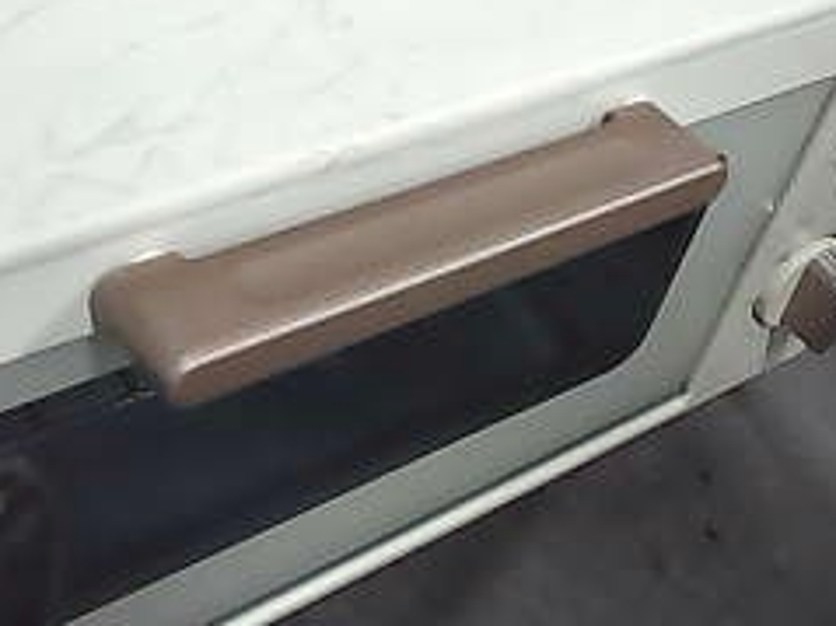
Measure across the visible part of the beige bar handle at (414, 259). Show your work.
True size ≈ 2.5 cm
Endpoints: (393, 196), (432, 312)
Apparent size = √((432 − 393)² + (312 − 196)²) = 122 px
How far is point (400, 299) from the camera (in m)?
0.294
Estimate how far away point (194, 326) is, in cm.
27.2
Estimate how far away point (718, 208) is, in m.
0.433
